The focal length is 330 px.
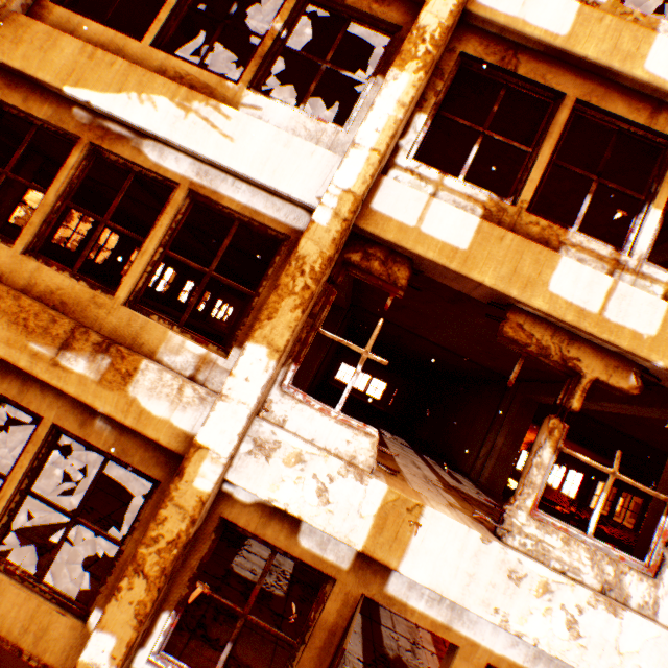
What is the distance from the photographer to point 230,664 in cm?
420

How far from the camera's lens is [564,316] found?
11.6ft

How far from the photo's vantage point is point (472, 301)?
15.9 feet

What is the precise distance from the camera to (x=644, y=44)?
3902mm

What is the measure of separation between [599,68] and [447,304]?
3293 mm

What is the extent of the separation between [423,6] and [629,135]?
2868 millimetres

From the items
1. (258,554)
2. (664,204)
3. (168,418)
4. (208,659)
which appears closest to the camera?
(168,418)

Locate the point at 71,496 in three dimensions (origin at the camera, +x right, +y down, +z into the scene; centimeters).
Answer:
(-444, 275, 565)

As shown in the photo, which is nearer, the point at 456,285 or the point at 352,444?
the point at 352,444

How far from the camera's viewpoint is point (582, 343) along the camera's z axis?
3.63m

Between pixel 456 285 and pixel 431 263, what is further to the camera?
pixel 456 285

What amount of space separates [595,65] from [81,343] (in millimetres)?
6619

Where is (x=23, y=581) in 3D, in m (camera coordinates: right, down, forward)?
(-3.24, 2.59, 3.49)

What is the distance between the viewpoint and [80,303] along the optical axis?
12.4ft

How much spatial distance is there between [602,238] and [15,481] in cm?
1002

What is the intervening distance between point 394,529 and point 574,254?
355 centimetres

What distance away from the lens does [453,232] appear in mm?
3668

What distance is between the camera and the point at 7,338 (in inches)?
142

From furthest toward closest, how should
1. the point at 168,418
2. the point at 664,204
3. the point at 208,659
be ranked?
1. the point at 208,659
2. the point at 664,204
3. the point at 168,418

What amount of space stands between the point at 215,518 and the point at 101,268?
1382 cm

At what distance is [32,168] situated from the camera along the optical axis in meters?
9.50

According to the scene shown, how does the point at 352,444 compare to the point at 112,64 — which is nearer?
the point at 352,444

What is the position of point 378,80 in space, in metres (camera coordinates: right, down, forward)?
(0.54, -3.07, 4.05)
